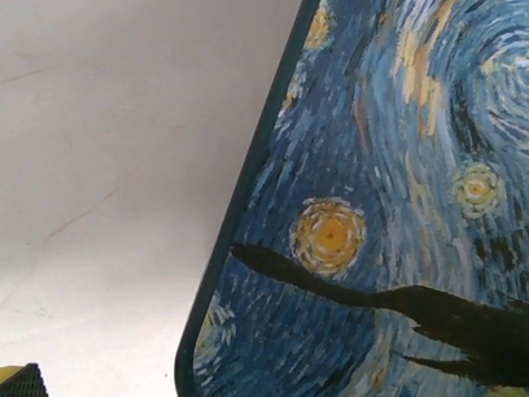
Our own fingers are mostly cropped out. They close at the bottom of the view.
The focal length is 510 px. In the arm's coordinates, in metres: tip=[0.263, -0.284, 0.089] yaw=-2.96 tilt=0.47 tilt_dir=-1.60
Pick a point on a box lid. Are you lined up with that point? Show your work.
Box lid: pixel (477, 151)
Where the gripper would land: (292, 388)
Error right in the image ≈ 0.032 m
Error up in the image ≈ 0.043 m
Image right, in the arm's axes = (cos(yaw), sin(yaw)) = (cos(-2.96), sin(-2.96)) = (-0.984, -0.181)
Image up, in the arm's axes = (-sin(yaw), cos(yaw)) = (0.181, -0.984)
Move = error right × image right + error up × image up = 0.032 × (-0.984, -0.181) + 0.043 × (0.181, -0.984) = (-0.024, -0.048) m
New position = tip + move = (0.263, -0.284) + (-0.024, -0.048) = (0.239, -0.332) m
Length of the move = √((-0.024)² + (-0.048)²) = 0.054 m
Lined up (within 0.02 m)? 0.054 ≥ 0.02, so no
